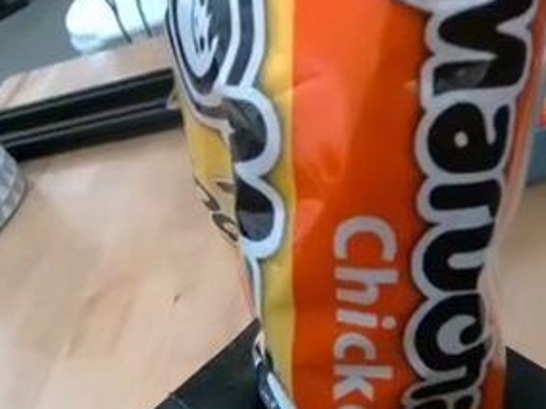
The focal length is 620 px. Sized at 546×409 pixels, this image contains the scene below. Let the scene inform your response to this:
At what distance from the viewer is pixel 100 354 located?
408 millimetres

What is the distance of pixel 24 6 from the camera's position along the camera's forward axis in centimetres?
386.6

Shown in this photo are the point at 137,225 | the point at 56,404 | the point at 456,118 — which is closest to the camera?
the point at 456,118

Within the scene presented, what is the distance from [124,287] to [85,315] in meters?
0.03

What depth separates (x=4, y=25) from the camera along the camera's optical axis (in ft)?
12.37

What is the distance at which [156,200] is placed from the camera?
1.652ft

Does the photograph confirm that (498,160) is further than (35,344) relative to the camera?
No

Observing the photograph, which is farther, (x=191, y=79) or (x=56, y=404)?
(x=56, y=404)

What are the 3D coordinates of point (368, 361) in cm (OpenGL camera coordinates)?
(1.0, -1.7, -6.5)

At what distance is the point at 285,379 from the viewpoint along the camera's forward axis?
69 mm

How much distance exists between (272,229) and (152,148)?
1.661ft

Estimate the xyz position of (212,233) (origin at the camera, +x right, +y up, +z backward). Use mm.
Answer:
(-43, -21, -450)

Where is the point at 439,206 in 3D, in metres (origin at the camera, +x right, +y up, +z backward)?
(0.016, 0.000, -0.060)

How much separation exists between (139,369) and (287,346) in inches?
13.38

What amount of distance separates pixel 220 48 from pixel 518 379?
5.5cm

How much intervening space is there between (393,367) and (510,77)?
32 millimetres

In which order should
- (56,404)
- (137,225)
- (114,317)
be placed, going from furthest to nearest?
1. (137,225)
2. (114,317)
3. (56,404)

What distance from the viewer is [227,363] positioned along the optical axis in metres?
0.09

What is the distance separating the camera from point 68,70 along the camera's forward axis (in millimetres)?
723

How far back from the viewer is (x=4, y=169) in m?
0.57

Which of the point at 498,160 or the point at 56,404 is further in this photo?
the point at 56,404

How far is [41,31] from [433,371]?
375.5 centimetres

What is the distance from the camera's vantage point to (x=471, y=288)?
0.06 metres
